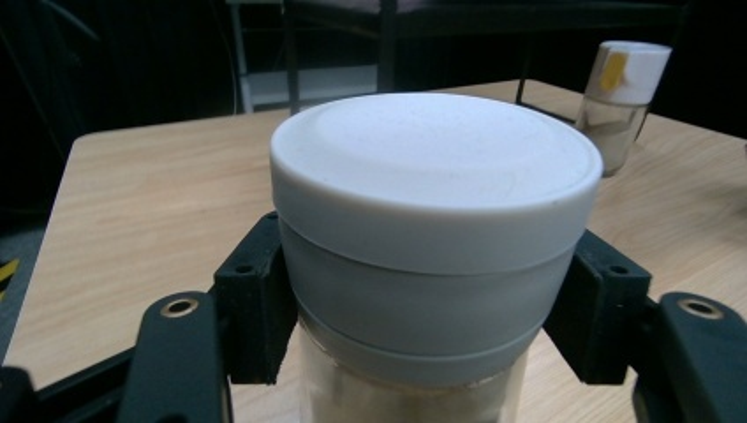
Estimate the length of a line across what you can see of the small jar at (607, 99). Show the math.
True span ~ 5.3 cm
Endpoints: (586, 91), (645, 114)
Apparent span = sqrt((645 - 586)**2 + (114 - 91)**2) = 63 px
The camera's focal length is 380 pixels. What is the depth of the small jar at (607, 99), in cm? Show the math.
Depth = focal length * true span / apparent span = 380 * 5.3 / 63 = 32.0 cm
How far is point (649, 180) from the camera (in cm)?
35.8
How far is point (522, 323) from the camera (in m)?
0.066
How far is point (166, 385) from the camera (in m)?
0.052
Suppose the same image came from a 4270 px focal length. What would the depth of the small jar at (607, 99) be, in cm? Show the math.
Depth = focal length * true span / apparent span = 4270 * 5.3 / 63 = 359.2 cm
